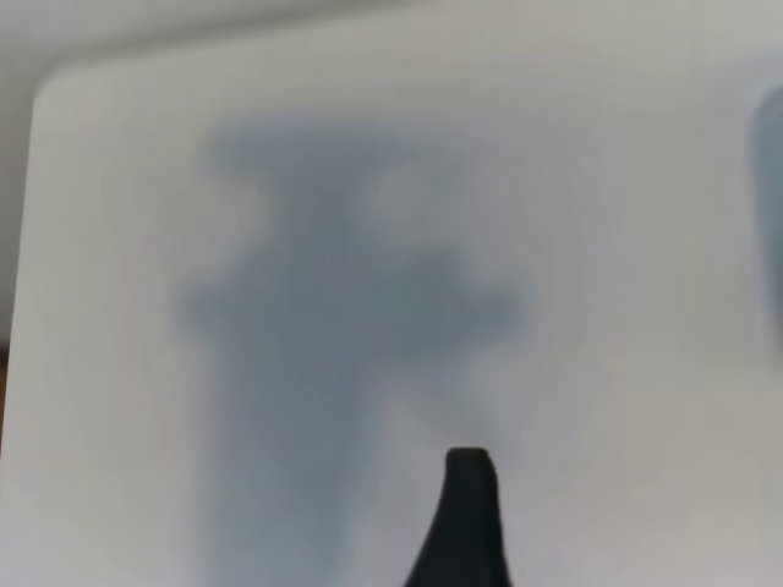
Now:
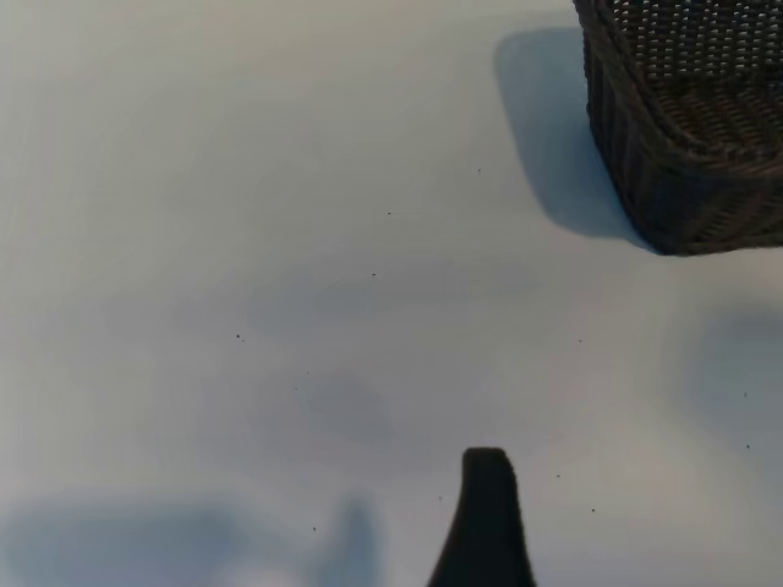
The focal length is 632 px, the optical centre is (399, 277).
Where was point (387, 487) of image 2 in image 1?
out of view
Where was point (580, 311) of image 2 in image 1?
out of view
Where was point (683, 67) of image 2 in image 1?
out of view
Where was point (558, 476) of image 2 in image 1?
out of view
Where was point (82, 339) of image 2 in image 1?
[292, 539]
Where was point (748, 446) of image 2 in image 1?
out of view
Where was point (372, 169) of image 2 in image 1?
[560, 348]
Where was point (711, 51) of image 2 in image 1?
out of view
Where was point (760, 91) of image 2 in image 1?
out of view
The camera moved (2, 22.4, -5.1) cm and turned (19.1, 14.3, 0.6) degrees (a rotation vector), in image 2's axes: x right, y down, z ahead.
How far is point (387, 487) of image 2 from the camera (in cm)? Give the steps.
Match in image 1: out of view, so can't triangulate
Estimated depth ~ 28.5 cm
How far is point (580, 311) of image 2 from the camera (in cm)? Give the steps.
Match in image 1: out of view, so can't triangulate
Estimated depth ~ 34.0 cm
